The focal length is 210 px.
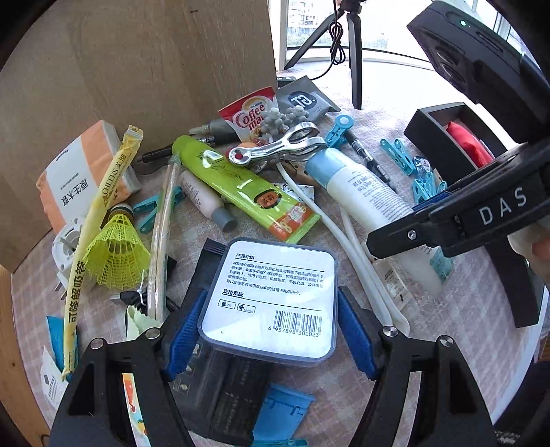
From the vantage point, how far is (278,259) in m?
0.122

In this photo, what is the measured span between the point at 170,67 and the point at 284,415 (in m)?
0.325

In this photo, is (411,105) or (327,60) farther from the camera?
(327,60)

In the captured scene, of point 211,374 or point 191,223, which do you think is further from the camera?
point 191,223

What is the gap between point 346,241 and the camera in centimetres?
15.9

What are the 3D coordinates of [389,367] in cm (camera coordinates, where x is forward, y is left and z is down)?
(5.3, -4.0, 4.5)

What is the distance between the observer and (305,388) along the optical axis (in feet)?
0.410

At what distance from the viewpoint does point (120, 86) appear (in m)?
0.132

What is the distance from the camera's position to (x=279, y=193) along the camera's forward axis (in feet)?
0.537

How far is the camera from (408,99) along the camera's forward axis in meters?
0.288

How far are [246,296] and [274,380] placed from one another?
0.081m

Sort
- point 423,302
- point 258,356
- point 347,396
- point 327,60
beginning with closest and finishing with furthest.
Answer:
point 258,356, point 347,396, point 423,302, point 327,60

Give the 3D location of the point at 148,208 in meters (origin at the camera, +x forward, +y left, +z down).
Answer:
(0.178, 0.119, -0.024)

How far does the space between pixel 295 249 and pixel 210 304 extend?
0.193ft

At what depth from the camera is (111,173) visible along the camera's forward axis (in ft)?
0.385

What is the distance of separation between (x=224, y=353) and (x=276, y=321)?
4.8 centimetres

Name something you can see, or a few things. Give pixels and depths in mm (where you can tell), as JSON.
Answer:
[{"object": "black container", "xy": [443, 138]}, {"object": "tissue pack", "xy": [83, 172]}, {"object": "white barcode label", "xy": [272, 299], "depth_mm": 103}, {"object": "green tube", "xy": [241, 186], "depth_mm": 158}, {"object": "metal clip", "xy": [275, 148], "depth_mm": 161}, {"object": "cardboard wall", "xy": [138, 69]}]

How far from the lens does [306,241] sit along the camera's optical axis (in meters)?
0.171
